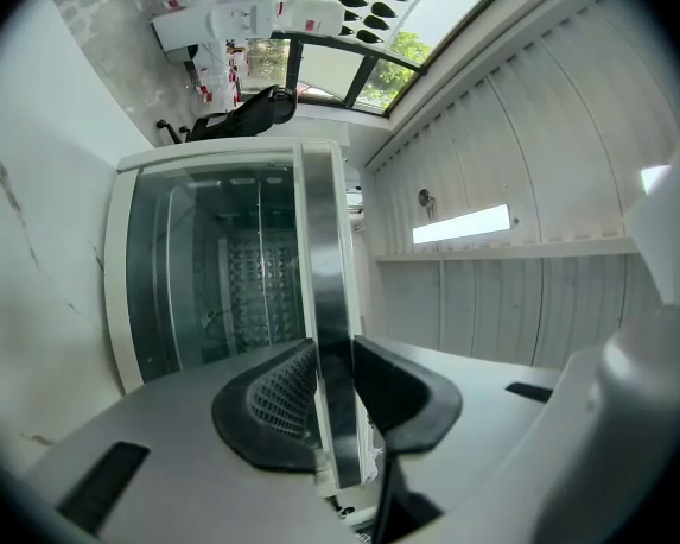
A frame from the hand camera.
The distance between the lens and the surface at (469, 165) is 5.1 ft.
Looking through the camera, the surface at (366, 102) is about 6.4 ft away.
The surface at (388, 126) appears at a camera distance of 7.3 ft.
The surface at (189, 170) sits 0.4 ft from the camera.
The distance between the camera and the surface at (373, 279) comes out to 11.8 ft.
